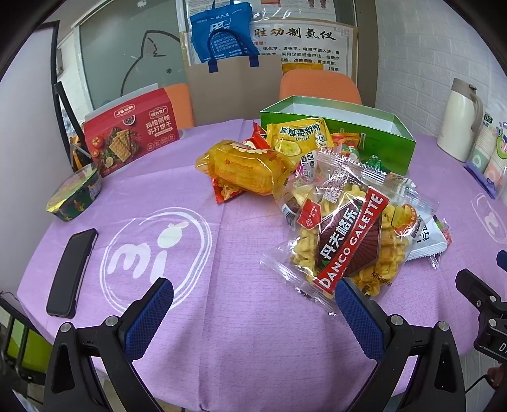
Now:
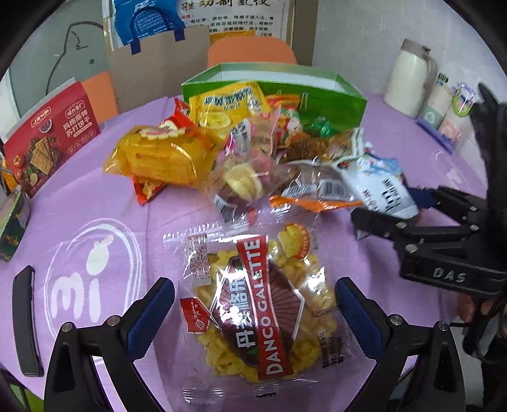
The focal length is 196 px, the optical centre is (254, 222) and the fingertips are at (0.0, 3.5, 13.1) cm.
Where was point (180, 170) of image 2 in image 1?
[259, 181]
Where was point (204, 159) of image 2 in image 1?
[278, 176]
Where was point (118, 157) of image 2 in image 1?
[208, 159]
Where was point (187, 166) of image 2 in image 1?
[266, 179]
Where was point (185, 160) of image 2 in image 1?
[266, 173]
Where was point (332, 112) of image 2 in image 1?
[386, 152]
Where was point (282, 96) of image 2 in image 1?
[344, 134]
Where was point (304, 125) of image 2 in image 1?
[361, 161]
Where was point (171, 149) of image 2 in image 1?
[256, 162]
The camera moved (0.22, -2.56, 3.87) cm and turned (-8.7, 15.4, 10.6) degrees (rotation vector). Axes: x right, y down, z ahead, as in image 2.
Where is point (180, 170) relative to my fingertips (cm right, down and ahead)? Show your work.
Same point in image 1: (259, 181)
Lens distortion: too large to triangulate
Estimated depth ≈ 13.8 cm
Right of the camera ≈ -5.7 cm
Down from the camera ≈ -3.9 cm
From the fingertips = (right, down, depth) - fingertips = (-5.7, -3.9, 13.8) - (0.0, 3.5, 13.1) = (-5.7, -7.4, 0.7) cm
Between the fingers? no
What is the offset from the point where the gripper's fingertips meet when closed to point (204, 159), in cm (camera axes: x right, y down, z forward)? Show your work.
Same point in image 1: (278, 176)
Lens distortion: too large to triangulate
Estimated depth ≈ 14.3 cm
Right of the camera ≈ -3.9 cm
Down from the camera ≈ -4.9 cm
From the fingertips = (right, down, depth) - fingertips = (-3.9, -4.9, 14.3) - (0.0, 3.5, 13.1) = (-3.9, -8.4, 1.2) cm
Between the fingers? no
